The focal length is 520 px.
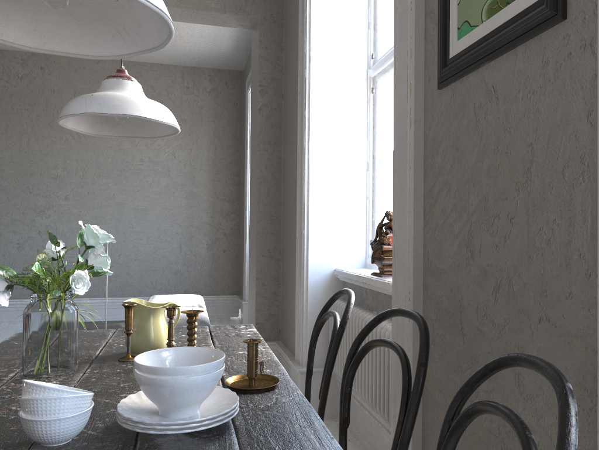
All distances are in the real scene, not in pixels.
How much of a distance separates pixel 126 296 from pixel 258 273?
131 inches

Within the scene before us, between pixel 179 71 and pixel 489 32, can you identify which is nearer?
pixel 489 32

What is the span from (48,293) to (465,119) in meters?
1.19

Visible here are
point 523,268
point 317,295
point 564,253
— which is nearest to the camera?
point 564,253

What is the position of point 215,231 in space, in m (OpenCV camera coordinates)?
(-1.41, 0.09, 6.86)

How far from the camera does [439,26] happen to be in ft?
4.91

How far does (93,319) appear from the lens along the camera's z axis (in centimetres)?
645

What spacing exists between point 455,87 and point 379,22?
1.93m

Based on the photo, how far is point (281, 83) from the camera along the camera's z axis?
4021mm

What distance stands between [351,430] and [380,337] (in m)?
0.90

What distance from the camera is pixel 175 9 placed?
3.85 metres

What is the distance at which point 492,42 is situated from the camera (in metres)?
1.23

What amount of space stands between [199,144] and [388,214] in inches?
189

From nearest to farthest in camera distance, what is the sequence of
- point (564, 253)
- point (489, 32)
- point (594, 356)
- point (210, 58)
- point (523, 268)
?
point (594, 356), point (564, 253), point (523, 268), point (489, 32), point (210, 58)

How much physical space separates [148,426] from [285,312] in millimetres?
2891

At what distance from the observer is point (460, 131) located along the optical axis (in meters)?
1.41

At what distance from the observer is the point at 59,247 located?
1.48 meters

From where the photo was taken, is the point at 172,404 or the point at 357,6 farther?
the point at 357,6

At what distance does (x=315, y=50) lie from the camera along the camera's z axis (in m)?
3.15

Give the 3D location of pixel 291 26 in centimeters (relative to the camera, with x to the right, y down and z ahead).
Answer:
(-22, -144, 377)

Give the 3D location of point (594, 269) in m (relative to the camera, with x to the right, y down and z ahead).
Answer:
(0.49, 0.08, 0.94)

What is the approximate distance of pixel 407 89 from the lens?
1.68 metres
